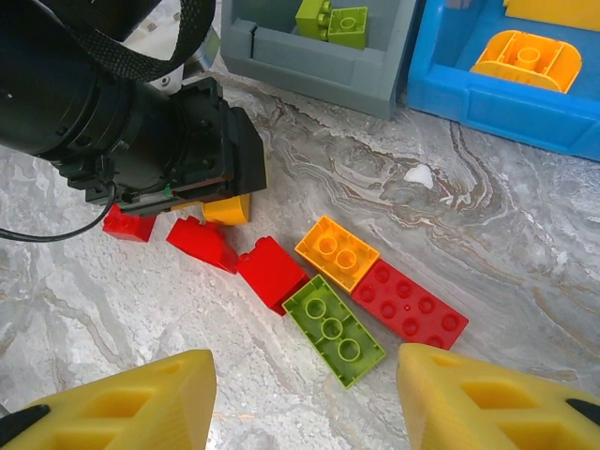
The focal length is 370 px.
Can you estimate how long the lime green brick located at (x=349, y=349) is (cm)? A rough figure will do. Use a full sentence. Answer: From one end to the other, the lime green brick located at (x=349, y=349) is roughly 6 cm.
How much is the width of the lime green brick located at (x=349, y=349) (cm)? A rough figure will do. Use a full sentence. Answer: Width-wise, the lime green brick located at (x=349, y=349) comes in at 3 cm.
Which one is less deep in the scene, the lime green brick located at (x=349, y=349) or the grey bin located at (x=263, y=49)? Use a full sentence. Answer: Depth-wise, of the lime green brick located at (x=349, y=349) and the grey bin located at (x=263, y=49), the nearer is the lime green brick.
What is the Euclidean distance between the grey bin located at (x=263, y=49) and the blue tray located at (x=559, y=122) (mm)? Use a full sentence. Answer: Measured in 3D, the distance from the grey bin located at (x=263, y=49) to the blue tray located at (x=559, y=122) is 210 mm.
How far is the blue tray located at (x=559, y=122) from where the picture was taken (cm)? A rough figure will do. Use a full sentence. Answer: In this image, the depth of the blue tray located at (x=559, y=122) is roughly 22 cm.
